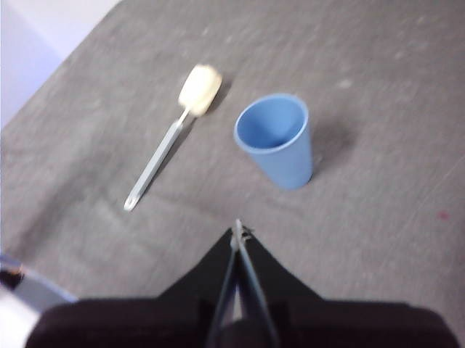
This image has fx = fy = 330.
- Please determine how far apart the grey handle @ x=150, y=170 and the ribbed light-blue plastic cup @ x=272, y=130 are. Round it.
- Best guess: 0.22m.
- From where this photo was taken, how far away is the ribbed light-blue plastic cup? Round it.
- That's 0.41m.
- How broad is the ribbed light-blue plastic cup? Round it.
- That'd be about 0.08m.
